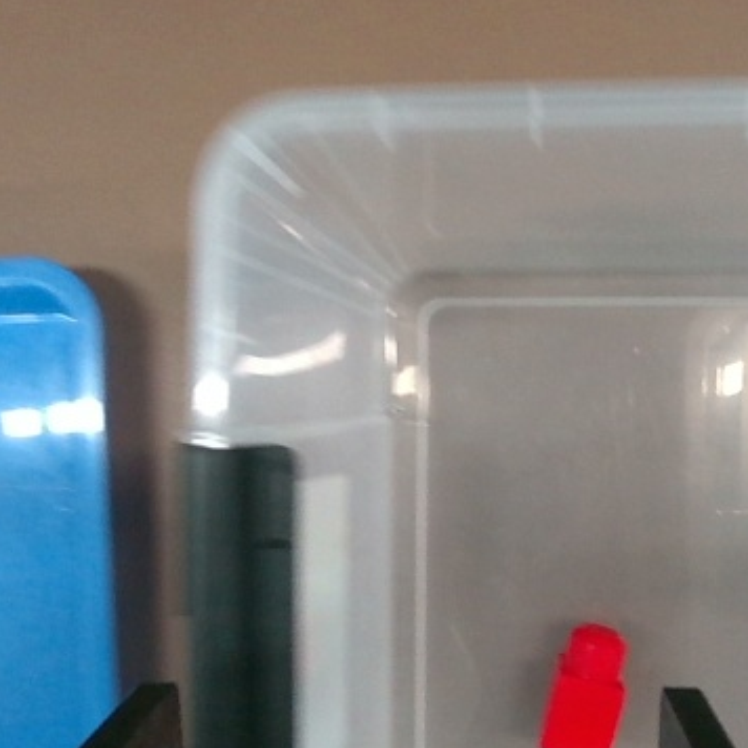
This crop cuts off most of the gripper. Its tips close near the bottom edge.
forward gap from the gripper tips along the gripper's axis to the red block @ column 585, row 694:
0.189 m
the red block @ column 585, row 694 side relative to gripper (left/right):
right
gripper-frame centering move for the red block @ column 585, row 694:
0.060 m to the right, then 0.073 m down
